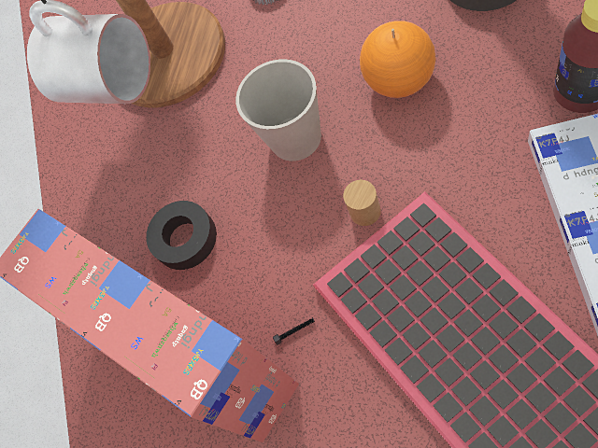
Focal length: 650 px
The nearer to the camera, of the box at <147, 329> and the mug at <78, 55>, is the box.
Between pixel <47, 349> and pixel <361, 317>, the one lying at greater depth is pixel <47, 349>.
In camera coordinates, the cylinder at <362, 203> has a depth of 22 inches.
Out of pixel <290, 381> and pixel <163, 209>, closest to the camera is pixel <290, 381>.
